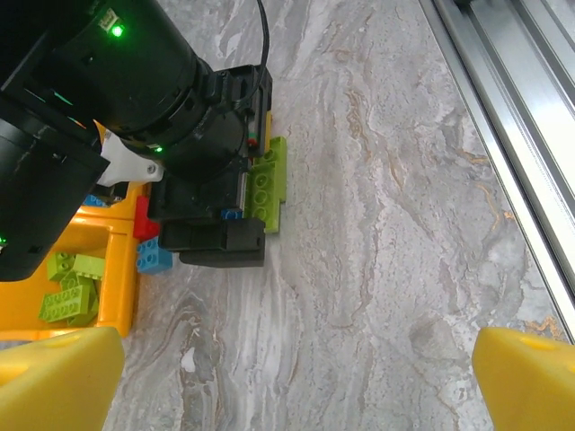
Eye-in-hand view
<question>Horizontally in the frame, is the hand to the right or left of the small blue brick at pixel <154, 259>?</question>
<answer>Right</answer>
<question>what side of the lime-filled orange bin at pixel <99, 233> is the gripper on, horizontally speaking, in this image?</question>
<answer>Right</answer>
